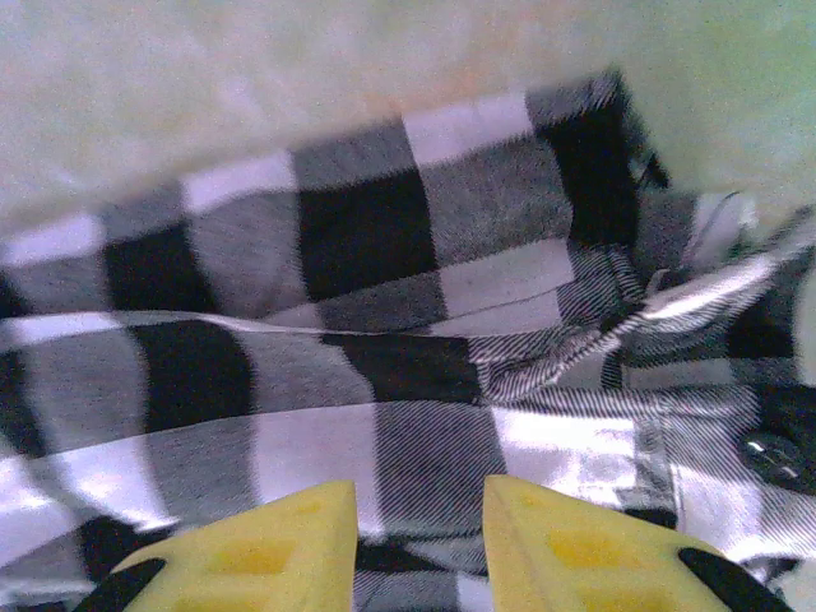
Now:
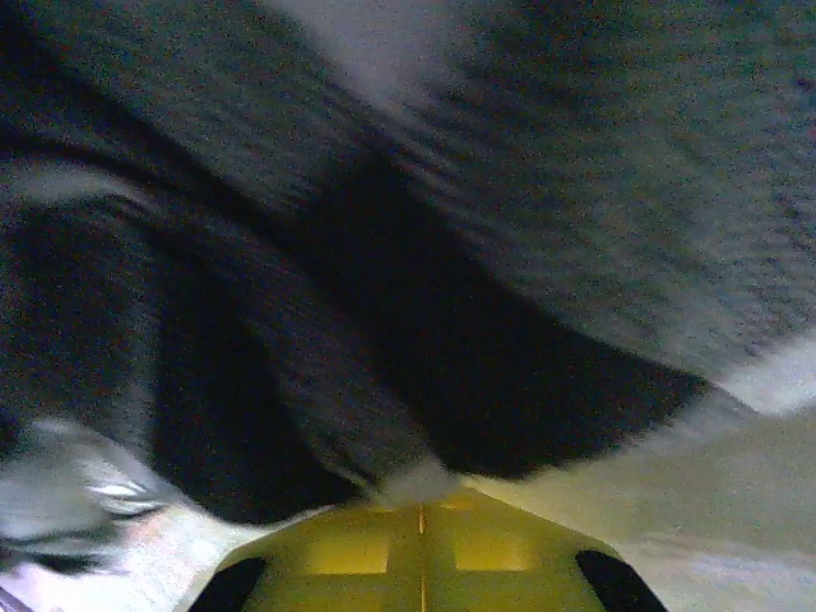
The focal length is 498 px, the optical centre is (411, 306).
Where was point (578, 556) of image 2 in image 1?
on the gripper
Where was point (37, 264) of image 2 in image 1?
out of view
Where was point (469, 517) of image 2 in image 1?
on the gripper
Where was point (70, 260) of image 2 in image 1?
out of view
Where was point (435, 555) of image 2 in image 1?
on the gripper
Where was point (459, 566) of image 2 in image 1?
on the gripper
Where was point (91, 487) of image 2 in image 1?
out of view
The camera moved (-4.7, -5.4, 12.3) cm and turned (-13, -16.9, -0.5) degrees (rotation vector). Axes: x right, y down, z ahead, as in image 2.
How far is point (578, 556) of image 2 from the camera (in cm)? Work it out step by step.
In image 1: it moves with the camera, so can't triangulate
Depth: about 6.2 cm
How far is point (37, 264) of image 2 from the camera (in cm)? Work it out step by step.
In image 1: out of view, so can't triangulate
Depth: about 9.6 cm
